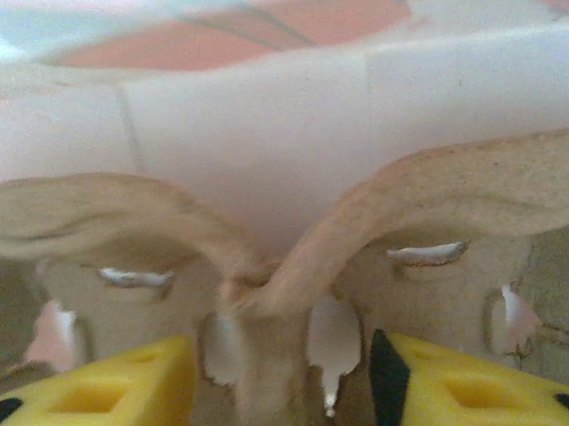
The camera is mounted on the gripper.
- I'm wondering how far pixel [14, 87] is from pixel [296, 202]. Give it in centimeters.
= 8.3
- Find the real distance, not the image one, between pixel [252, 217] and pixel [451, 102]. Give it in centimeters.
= 6.2
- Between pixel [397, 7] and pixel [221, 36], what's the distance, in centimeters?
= 4.4
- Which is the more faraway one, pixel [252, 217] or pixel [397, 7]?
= pixel [252, 217]
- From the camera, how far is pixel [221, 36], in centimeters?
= 9.7
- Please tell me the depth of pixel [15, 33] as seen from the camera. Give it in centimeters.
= 9.8
